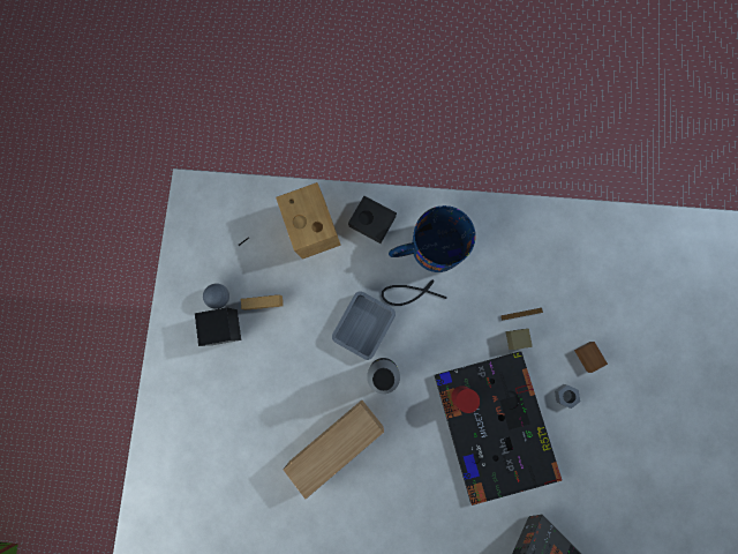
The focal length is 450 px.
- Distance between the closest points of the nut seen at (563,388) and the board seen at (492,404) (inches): 1.3 inches
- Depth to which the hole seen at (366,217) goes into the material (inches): 0.3 inches
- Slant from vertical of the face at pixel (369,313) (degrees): 90°
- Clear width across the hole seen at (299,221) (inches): 0.9 inches
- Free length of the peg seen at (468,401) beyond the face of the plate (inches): 1.9 inches
